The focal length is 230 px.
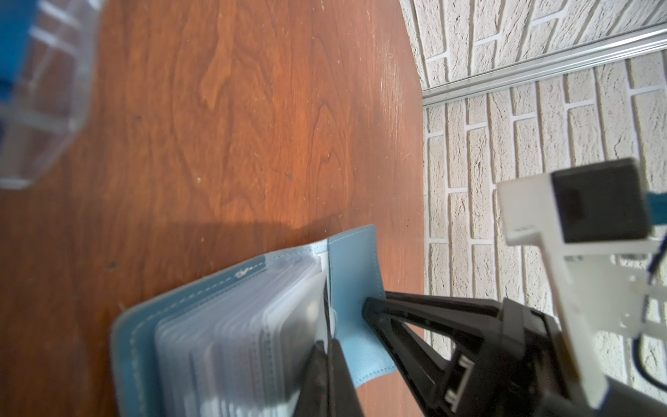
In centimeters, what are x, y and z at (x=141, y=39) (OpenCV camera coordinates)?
(-5.6, -5.0, 7.1)

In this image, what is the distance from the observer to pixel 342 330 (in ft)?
0.515

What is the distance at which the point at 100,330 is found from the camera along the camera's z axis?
0.061 m

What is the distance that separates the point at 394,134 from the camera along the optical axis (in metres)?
0.341

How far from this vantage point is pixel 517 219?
111mm

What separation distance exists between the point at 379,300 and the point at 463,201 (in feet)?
1.707

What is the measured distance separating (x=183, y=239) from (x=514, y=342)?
14.5 centimetres

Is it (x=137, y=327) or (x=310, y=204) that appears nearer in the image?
(x=137, y=327)

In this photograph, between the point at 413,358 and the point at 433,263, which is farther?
the point at 433,263

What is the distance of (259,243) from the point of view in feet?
0.360

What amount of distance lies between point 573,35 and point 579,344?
2.172ft

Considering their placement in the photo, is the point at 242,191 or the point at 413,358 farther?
the point at 413,358

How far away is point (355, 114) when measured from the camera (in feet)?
0.707

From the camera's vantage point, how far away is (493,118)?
56.9cm

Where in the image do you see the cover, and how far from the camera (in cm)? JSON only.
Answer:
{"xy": [355, 275], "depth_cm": 16.1}

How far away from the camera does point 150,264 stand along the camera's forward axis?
7.1 centimetres

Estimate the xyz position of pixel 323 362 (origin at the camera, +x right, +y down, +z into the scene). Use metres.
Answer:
(-0.001, 0.046, 0.079)

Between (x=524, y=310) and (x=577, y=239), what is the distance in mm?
65

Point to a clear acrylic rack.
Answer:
(43, 90)
